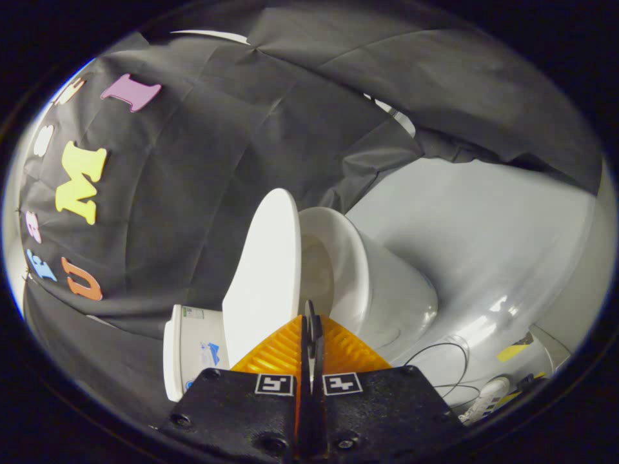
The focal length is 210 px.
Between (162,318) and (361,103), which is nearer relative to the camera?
(361,103)

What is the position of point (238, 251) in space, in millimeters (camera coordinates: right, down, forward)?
(-381, 119, 1063)

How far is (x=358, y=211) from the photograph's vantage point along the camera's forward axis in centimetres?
94.6

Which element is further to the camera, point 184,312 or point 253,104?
point 253,104

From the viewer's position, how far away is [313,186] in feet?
3.366

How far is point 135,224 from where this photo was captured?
710mm

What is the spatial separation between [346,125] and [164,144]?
0.788m

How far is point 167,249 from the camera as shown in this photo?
86.1 centimetres

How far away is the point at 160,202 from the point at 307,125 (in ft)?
2.472

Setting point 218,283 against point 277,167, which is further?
point 218,283

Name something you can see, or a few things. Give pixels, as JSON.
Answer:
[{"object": "glossy rounded bowl", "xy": [390, 290]}]

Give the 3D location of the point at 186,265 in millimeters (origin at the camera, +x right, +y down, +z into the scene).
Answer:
(-659, 205, 960)

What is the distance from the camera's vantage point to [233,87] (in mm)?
578

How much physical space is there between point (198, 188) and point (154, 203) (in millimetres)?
227

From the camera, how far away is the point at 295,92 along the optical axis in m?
0.656

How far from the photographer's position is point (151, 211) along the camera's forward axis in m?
0.732

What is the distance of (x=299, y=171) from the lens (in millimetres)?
947

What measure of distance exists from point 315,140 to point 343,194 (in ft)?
1.189
